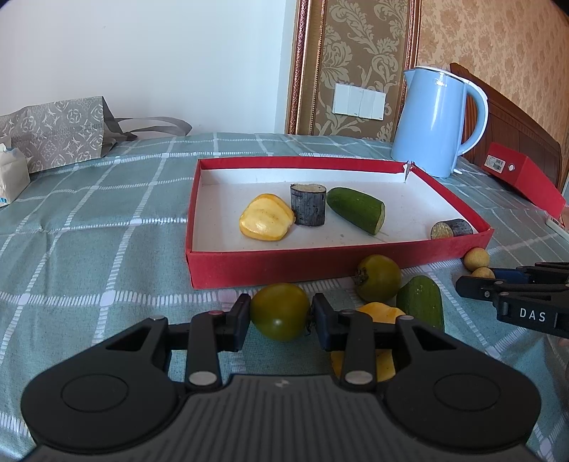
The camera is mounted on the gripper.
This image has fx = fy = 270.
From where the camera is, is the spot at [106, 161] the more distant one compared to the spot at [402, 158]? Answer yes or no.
No.
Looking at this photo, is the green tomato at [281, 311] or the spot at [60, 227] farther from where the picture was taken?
spot at [60, 227]
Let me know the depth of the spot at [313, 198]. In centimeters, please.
24.7
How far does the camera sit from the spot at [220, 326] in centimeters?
10.1
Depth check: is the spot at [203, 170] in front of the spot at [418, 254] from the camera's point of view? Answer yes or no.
No.
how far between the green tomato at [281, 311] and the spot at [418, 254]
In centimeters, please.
14.7
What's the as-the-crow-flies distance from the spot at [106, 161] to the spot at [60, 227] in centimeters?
21.6
